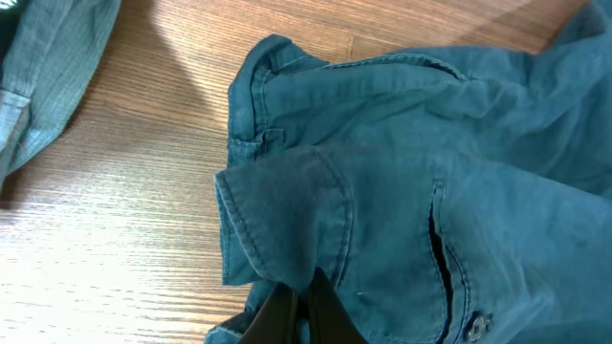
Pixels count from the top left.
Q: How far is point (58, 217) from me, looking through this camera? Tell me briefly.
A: 20.4cm from the camera.
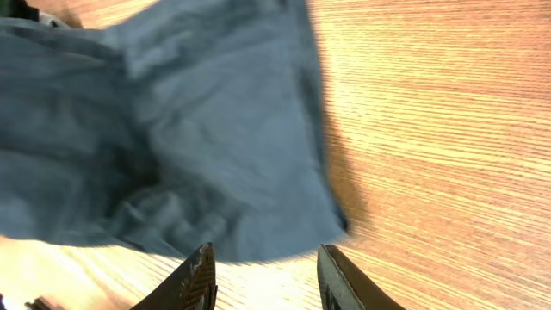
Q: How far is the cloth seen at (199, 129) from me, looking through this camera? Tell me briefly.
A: 30.6cm from the camera.
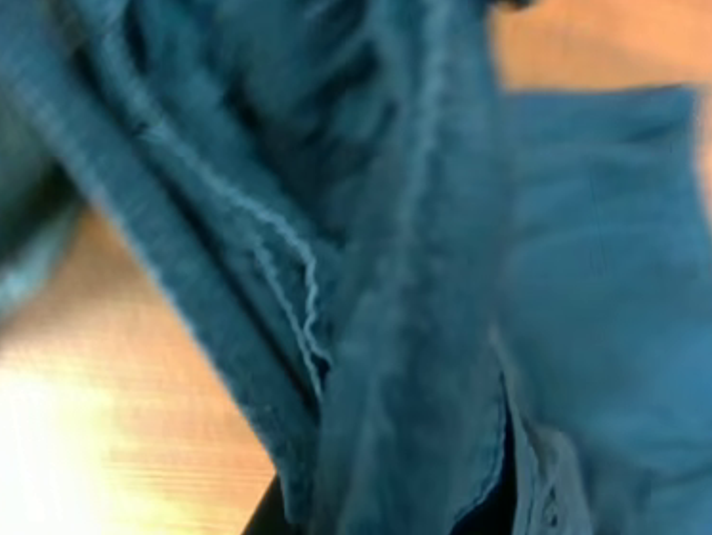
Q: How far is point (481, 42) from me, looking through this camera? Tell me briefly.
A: 37.4cm from the camera.
